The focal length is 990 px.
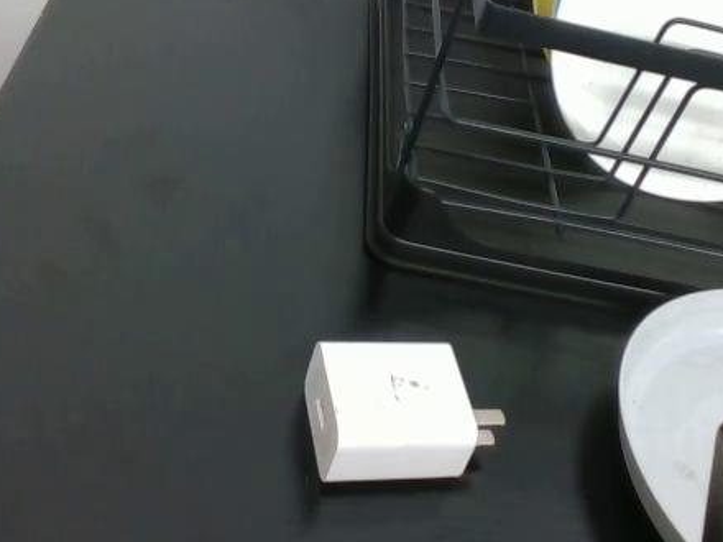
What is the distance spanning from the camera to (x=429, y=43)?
0.59 metres

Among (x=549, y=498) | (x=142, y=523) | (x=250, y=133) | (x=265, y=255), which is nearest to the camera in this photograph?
(x=142, y=523)

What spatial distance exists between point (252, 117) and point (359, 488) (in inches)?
9.40

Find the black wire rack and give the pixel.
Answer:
[451, 135]

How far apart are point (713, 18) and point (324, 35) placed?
0.810 ft

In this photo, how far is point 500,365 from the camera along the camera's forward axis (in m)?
0.44

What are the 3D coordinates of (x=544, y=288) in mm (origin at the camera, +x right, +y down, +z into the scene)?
(89, 8, 480)

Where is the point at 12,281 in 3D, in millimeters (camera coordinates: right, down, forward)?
(-141, 4, 409)

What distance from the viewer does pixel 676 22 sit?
46.4cm

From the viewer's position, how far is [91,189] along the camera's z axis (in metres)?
0.46

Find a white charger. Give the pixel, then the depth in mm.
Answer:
(390, 411), 366 mm

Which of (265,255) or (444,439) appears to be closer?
(444,439)

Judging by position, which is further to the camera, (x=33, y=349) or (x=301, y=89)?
(x=301, y=89)

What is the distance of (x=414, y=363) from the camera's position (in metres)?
0.38

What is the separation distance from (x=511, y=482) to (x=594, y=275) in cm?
13.2

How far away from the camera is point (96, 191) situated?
46.3 cm

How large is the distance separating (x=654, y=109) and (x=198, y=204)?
230mm

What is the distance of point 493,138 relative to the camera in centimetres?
53.1

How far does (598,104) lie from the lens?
1.626 feet
